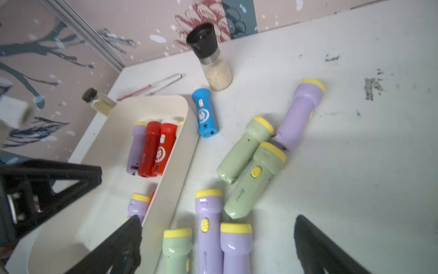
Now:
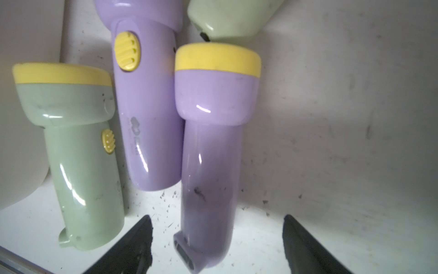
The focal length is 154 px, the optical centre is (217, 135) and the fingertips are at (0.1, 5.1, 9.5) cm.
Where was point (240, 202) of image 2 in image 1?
out of view
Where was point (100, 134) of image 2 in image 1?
[185, 260]
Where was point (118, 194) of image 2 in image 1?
out of view
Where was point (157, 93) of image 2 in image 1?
[214, 240]
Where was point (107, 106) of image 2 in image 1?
[190, 245]
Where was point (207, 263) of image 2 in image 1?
out of view
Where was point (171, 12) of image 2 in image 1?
[218, 207]
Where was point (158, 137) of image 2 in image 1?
[214, 260]
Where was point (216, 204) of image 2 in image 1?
out of view
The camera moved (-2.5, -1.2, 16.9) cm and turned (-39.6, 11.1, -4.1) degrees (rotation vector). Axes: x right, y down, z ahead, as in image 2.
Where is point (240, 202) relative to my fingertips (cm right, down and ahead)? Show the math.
In image 1: out of view, so can't triangulate
Depth by eye ≈ 12.2 cm
Right of the camera ≈ 1.8 cm
Down from the camera ≈ 4.9 cm
Offset = (right, down, depth) - fingertips = (1.8, 4.9, 12.2) - (0.1, 5.1, 9.5) = (1.7, -0.2, 2.7) cm
If I closed now, would that point be between the fingertips? no
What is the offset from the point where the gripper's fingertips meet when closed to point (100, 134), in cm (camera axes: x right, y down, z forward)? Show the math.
In image 1: (185, 260)
Lens distortion: small
With the camera's turn undone = (185, 260) rotated by (39.6, -11.1, 4.1) degrees = (159, 133)
Parallax in x = 159 - 100 = 59 px
Pixels from centre = 159 - 217 = -58 px
Depth = (focal length · move right - pixels from centre · move ahead) / parallax = (154 · (-2.5) - (-58) · 16.9) / 59 = (-385 - (-980.2)) / 59 = 595.2 / 59 = 10.1 cm
Right of the camera = (x - centre x) · depth / focal length = (100 - 217) · 10.1 / 154 = -7.7 cm
Down from the camera = (y - centre y) · depth / focal length = (134 - 135) · 10.1 / 154 = -0.1 cm
Offset = (right, down, depth) - fingertips = (-7.7, -0.1, 10.1) - (0.1, 5.1, 9.5) = (-7.8, -5.2, 0.6) cm
If I closed now, would that point be between the fingertips? no
